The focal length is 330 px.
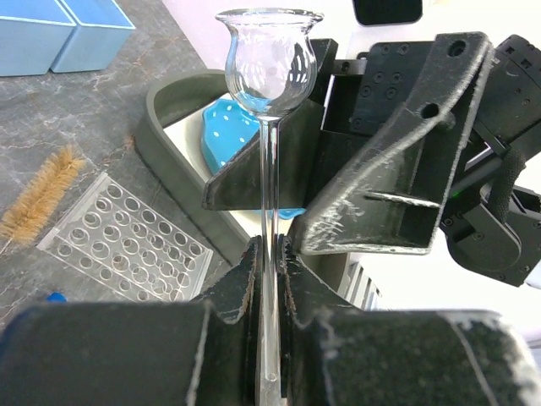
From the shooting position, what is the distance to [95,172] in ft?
1.086

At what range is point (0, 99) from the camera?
0.294 m

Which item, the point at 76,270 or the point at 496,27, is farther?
the point at 496,27

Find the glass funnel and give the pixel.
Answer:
(269, 59)

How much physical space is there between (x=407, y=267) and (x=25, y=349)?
0.692 metres

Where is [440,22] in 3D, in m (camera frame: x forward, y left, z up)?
(0.488, -0.246, 0.271)

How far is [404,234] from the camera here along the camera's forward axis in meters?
0.154

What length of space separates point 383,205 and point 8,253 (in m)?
0.267

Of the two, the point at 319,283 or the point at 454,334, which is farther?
the point at 319,283

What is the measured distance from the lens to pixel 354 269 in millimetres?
662

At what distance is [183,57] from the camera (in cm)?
56.1

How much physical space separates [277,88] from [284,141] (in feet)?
0.225

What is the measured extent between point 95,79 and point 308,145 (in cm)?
32.7

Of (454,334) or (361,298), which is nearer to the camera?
(454,334)

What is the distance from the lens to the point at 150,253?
0.301 m

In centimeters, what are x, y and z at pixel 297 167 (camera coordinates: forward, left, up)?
(18.7, -1.2, 2.1)

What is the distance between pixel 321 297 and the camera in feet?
0.272

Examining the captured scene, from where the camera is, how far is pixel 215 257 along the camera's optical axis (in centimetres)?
39.7
